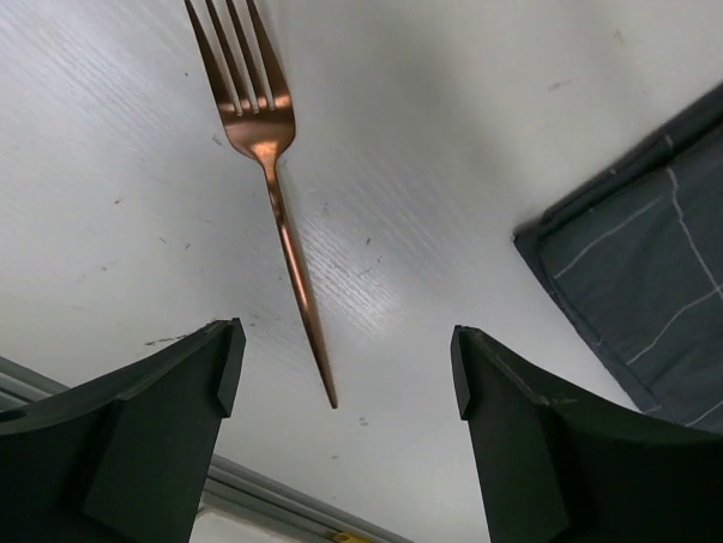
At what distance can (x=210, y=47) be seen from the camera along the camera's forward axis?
158 mm

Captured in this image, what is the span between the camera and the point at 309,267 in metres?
0.22

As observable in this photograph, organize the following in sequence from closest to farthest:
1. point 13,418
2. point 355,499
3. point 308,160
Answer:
point 13,418 < point 308,160 < point 355,499

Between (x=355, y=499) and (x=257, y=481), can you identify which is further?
(x=355, y=499)

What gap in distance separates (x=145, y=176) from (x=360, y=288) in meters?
0.10

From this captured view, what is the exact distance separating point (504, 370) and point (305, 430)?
0.697 ft

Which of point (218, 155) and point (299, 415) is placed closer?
point (218, 155)

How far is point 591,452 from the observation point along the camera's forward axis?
62 millimetres

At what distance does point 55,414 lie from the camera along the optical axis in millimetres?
75

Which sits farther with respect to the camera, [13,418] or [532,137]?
[532,137]

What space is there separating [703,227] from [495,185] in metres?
0.11

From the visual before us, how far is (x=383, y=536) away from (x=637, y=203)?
1.065ft

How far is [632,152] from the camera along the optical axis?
20.1cm

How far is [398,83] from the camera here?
0.572 ft

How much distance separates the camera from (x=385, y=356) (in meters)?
0.26

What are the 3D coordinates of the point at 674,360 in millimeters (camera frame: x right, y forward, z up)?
(186, 275, -53)

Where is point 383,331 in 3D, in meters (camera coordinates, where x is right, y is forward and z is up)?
(0.011, 0.247, -0.031)

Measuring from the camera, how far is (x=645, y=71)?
0.18 m

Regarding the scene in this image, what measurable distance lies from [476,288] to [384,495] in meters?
0.20

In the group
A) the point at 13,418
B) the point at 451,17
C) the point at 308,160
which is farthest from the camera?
the point at 308,160

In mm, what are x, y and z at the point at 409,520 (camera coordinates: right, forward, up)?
(39, 373, -201)

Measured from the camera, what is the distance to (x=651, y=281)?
0.24m

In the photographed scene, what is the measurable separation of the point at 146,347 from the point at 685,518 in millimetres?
234
